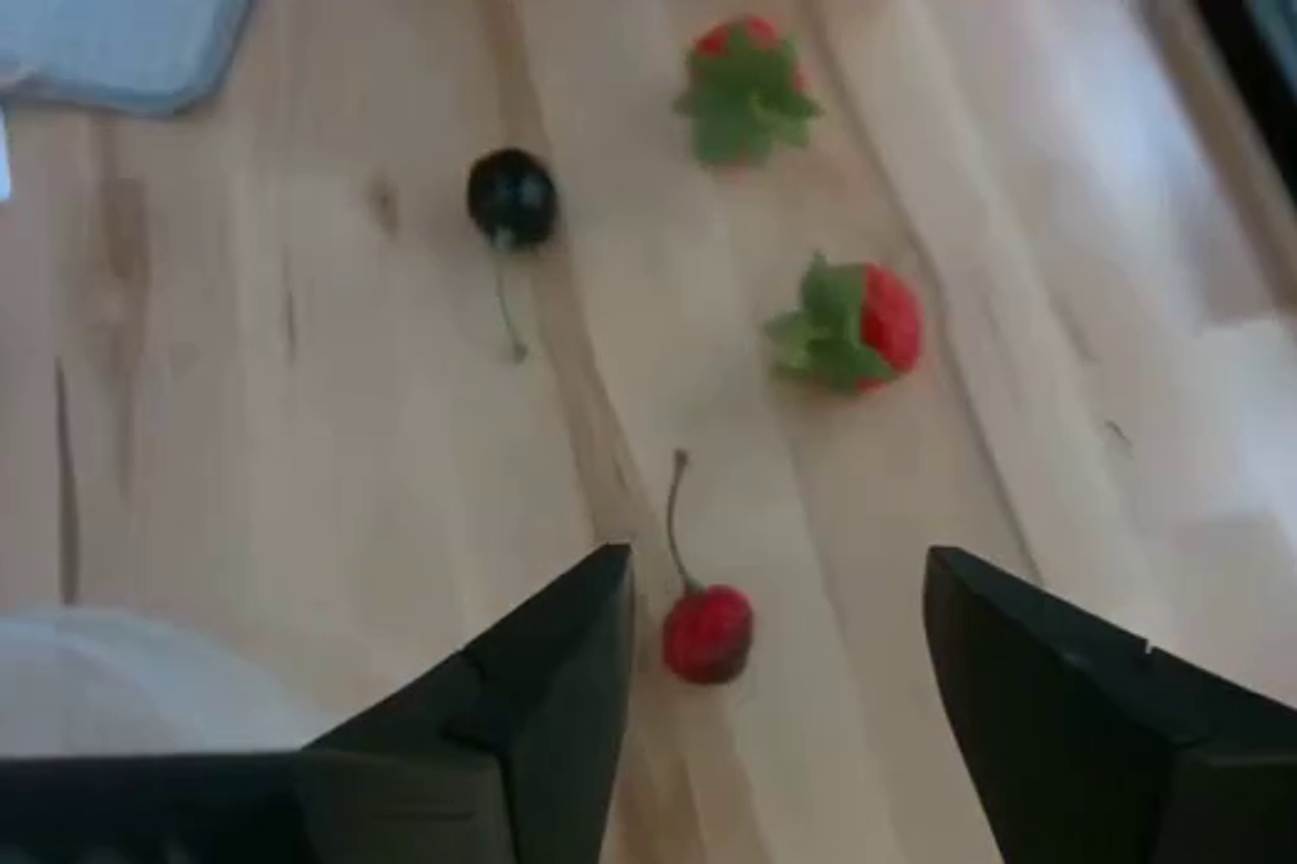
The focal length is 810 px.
Side to side, the width of the red strawberry seen at 845,337 is about 0.03 m.
The red strawberry seen at 845,337 and the thin stem seen at 681,456 are 0.05 m apart.
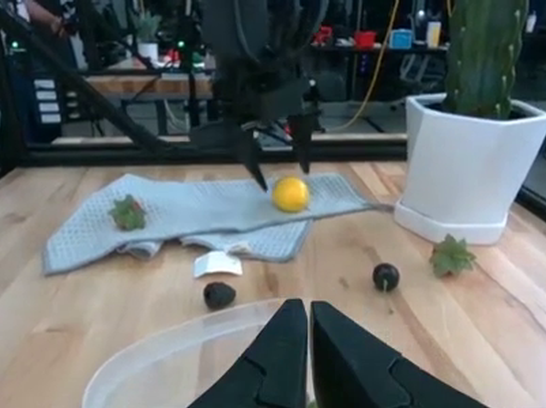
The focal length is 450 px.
Side to side, the width of the lemon seen at 292,188 is about 0.04 m.
The berry seen at 218,294 and the lemon seen at 292,188 are 0.21 m apart.
